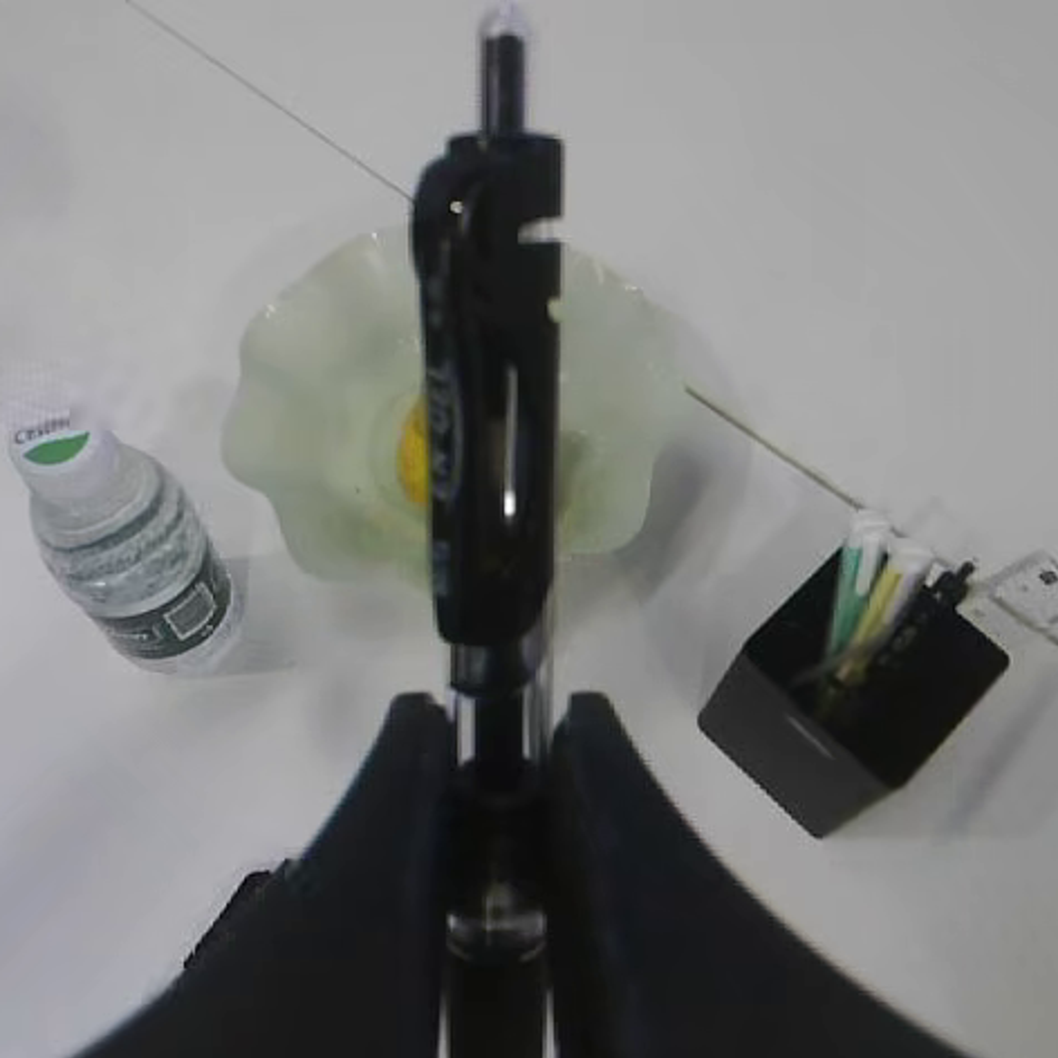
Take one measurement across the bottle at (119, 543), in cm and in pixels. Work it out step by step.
True size: about 5.9 cm
Endpoints: (55, 579), (192, 503)
Size in pixels = sqrt((192 - 55)^2 + (579 - 503)^2) = 157 px
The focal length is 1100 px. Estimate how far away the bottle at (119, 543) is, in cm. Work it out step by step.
Distance from the camera = focal length * true size / size in pixels = 1100 * 5.9 / 157 = 41.3 cm
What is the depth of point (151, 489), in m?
0.418
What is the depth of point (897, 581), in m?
0.423
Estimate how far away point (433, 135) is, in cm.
68.0
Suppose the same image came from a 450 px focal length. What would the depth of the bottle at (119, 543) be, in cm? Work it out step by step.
Distance from the camera = focal length * true size / size in pixels = 450 * 5.9 / 157 = 16.9 cm
